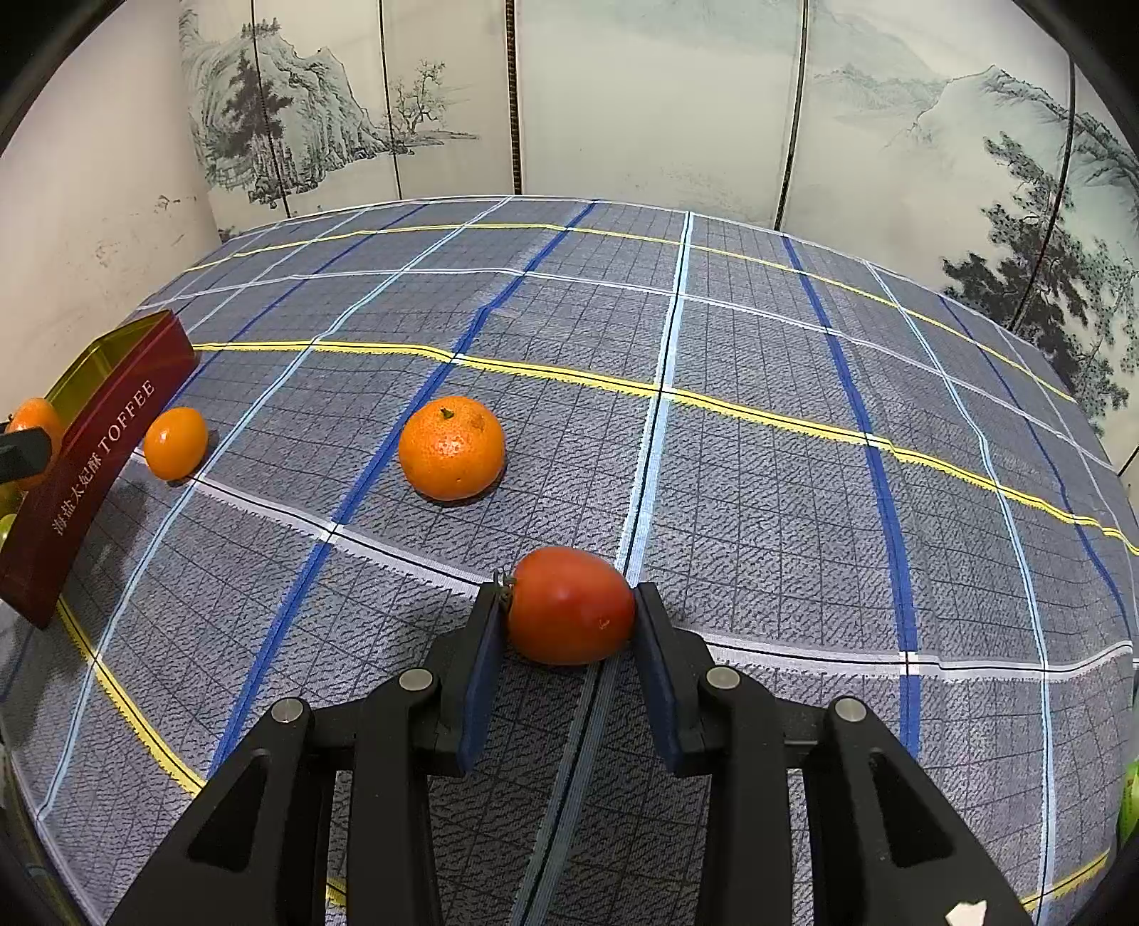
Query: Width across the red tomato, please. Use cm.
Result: 3.1cm.
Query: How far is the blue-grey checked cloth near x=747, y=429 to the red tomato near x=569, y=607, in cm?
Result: 12.2cm.
